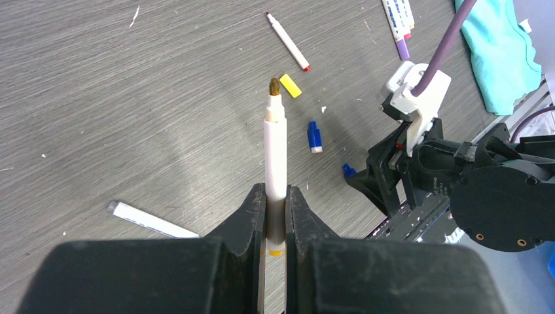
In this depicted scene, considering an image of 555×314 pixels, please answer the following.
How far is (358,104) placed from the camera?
40.5 cm

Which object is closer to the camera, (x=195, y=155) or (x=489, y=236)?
(x=489, y=236)

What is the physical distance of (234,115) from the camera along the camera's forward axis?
0.327 metres

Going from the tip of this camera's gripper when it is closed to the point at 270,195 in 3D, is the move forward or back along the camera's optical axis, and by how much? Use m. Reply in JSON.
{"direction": "back", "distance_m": 0.030}

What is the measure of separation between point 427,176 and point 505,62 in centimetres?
41.8

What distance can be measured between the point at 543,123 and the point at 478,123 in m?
0.236

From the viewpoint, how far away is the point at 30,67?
0.248 metres

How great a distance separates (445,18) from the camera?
0.491 metres

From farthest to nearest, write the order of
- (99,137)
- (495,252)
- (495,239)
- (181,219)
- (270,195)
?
(495,252) → (181,219) → (99,137) → (495,239) → (270,195)

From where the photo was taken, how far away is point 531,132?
1.967ft

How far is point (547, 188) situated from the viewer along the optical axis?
0.535 ft

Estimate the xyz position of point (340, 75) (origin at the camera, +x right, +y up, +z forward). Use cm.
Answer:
(8.7, 11.5, 39.1)

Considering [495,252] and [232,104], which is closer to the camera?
[232,104]

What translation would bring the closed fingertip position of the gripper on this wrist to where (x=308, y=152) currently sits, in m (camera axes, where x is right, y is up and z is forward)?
(0.043, 0.026, 0.219)

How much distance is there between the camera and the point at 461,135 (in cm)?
50.5

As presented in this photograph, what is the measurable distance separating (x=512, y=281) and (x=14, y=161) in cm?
80.0

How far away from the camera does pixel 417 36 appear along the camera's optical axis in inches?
18.12

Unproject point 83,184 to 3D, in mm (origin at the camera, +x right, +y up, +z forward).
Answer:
(-182, -24, 263)

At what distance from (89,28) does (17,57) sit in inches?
2.49

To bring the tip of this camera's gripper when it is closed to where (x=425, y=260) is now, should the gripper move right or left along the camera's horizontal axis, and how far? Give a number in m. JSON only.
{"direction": "right", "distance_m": 0.020}

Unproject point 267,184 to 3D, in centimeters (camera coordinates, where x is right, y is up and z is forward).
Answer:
(-0.4, -1.1, 11.9)

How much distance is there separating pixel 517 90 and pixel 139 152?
67.2cm

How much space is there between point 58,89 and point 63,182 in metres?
0.086

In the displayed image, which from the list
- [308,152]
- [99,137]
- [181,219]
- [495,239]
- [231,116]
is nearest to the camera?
[495,239]

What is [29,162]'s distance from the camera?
9.71 inches

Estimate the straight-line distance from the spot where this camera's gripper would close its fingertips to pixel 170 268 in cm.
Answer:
11.7

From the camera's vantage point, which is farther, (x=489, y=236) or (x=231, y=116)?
(x=231, y=116)
